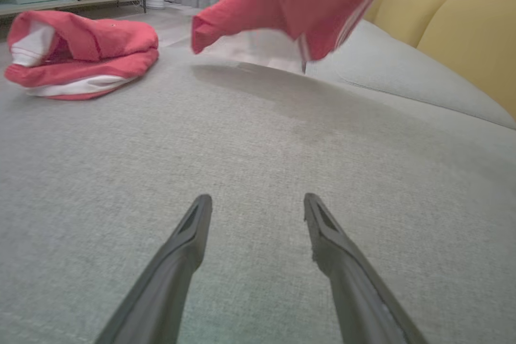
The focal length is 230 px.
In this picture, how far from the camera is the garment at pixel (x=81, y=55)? It's about 23.7 centimeters away.
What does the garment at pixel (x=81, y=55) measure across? Something like 8.4 centimeters.
